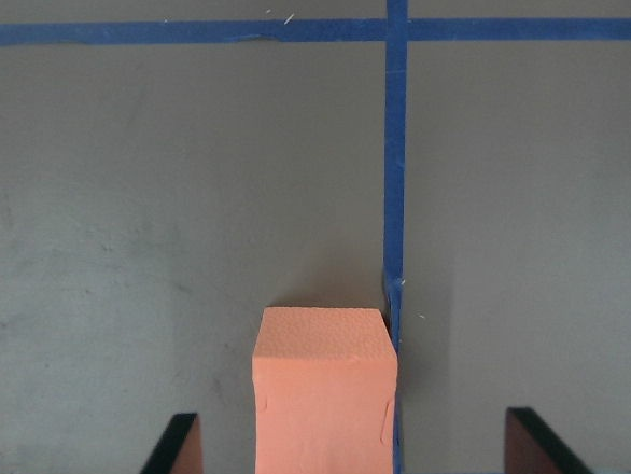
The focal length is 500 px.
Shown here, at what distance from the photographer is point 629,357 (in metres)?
0.262

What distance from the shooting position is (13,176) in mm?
241

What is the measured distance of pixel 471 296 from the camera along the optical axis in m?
0.255

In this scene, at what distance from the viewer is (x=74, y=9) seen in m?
0.225

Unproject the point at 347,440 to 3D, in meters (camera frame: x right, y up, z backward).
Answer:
(0.013, -0.083, -0.205)

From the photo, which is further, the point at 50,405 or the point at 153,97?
the point at 50,405

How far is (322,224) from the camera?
24.7 cm

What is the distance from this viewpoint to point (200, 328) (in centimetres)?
25.7

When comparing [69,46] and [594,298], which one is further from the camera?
[594,298]

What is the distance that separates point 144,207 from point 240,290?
0.062 m

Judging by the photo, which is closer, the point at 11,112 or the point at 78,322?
the point at 11,112

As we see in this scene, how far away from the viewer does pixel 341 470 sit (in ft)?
0.680

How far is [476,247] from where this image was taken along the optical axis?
24.9 centimetres

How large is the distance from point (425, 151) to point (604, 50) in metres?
0.093

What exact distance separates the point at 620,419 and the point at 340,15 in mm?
255

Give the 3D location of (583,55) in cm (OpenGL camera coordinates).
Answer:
(12.3, 8.4, -23.2)

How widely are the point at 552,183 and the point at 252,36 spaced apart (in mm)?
159

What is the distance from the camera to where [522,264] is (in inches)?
9.90

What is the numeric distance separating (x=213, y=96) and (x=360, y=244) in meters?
0.099

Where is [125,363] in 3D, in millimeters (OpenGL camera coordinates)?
(-100, -67, -261)

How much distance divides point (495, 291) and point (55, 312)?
22.5cm
